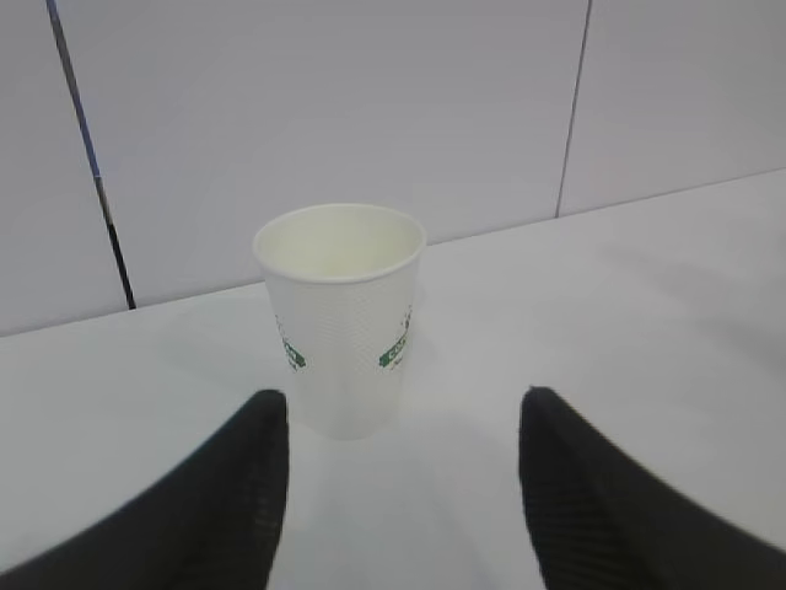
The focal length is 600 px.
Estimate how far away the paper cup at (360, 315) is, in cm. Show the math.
Real span: about 13.5 cm
Edge pixels: (328, 205), (390, 415)
Apparent span = sqrt((390 - 328)^2 + (415 - 205)^2) = 219 px
Distance from the camera = focal length * real span / apparent span = 600 * 13.5 / 219 = 37.0 cm
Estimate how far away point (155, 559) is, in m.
0.066
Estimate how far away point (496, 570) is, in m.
0.292
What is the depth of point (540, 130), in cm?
60.4
